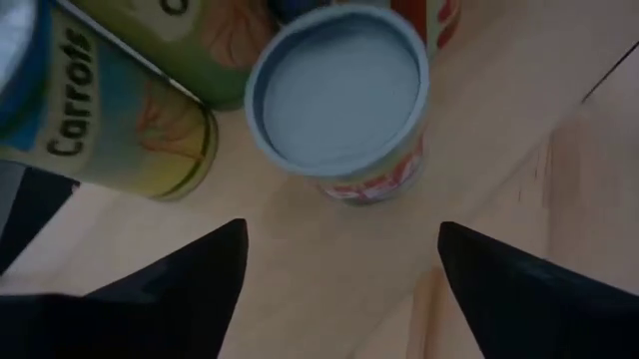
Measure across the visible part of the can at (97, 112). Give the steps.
Actual span ≈ 6.1 cm
Edge pixels: (78, 180), (117, 47)
Span in the image = √((117 − 78)² + (180 − 47)²) = 139 px
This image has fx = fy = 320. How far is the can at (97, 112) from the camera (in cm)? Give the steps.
Depth = focal length × actual span ÷ span in the image = 320 × 6.1 ÷ 139 = 14.0 cm
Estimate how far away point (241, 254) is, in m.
0.095
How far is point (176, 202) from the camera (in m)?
0.192
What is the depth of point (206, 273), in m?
0.073
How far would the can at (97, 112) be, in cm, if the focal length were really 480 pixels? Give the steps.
Depth = focal length × actual span ÷ span in the image = 480 × 6.1 ÷ 139 = 21.1 cm
